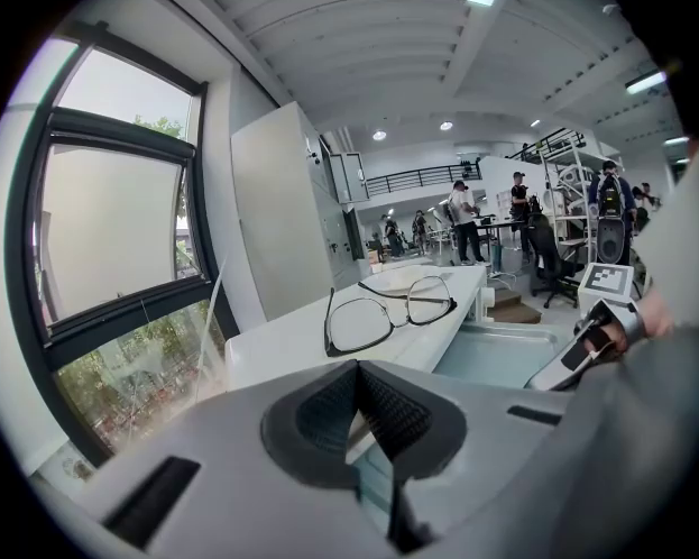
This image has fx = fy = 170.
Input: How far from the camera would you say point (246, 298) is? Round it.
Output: About 83 cm
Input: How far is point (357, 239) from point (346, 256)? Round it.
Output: About 29 cm
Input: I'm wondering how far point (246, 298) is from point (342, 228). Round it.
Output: About 74 cm
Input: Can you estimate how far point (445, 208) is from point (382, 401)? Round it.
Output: About 343 cm
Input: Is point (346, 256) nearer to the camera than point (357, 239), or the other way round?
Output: Point (346, 256)
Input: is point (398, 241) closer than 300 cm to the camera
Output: No
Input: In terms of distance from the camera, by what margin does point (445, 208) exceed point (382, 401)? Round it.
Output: About 262 cm
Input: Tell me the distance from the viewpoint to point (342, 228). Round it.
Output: About 112 cm
